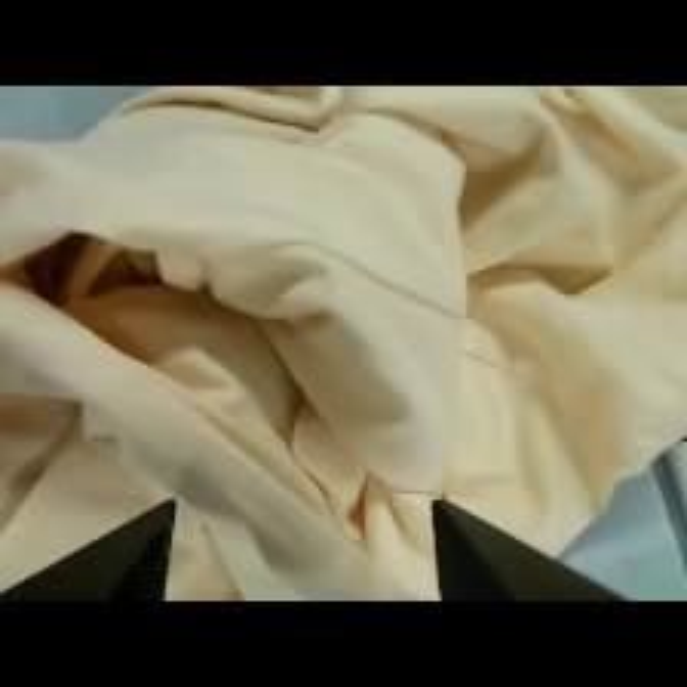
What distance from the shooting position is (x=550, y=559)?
5.95 inches

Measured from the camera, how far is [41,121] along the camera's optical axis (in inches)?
10.99

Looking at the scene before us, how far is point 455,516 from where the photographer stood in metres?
0.180

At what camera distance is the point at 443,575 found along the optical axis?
185 millimetres

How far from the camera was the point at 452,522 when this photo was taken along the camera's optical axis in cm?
17.7

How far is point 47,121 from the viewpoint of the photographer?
0.279m

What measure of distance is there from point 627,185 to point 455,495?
15.2 centimetres

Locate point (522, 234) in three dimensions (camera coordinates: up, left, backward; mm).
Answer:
(62, -94, -294)

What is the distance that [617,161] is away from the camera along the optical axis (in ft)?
0.972

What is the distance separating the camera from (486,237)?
295 millimetres

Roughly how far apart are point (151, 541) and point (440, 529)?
2.95 inches

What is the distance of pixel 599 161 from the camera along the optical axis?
29.5 centimetres

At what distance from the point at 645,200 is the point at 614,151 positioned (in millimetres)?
26

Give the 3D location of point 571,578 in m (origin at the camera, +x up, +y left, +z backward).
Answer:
(-0.039, -0.055, -0.141)

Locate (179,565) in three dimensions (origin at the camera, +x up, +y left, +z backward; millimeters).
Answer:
(-68, 44, -258)
